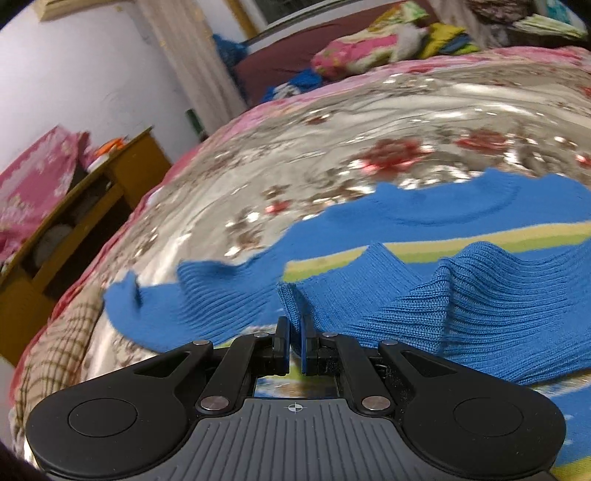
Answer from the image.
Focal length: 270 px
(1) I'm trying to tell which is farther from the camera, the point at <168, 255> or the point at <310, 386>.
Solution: point at <168, 255>
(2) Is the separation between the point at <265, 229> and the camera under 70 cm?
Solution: yes
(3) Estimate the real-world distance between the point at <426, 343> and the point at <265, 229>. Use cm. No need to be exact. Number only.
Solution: 24
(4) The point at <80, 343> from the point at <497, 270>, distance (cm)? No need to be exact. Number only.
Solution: 51
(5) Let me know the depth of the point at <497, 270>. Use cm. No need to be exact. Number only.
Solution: 12
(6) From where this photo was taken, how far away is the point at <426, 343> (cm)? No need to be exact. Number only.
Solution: 11
